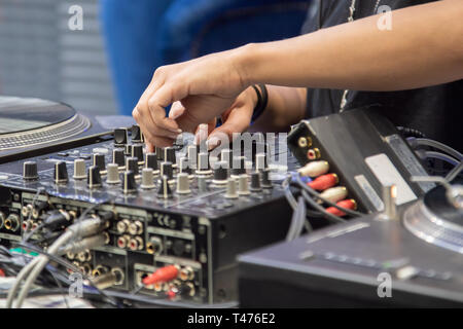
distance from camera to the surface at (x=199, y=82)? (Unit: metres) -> 1.39
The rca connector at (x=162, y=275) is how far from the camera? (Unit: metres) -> 1.22
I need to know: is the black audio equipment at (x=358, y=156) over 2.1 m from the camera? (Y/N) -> N
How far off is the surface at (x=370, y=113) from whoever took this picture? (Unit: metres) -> 1.40
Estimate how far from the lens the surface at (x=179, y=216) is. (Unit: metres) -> 1.22
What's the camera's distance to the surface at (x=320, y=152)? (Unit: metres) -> 1.31
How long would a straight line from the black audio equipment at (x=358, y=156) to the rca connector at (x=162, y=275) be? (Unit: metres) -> 0.26
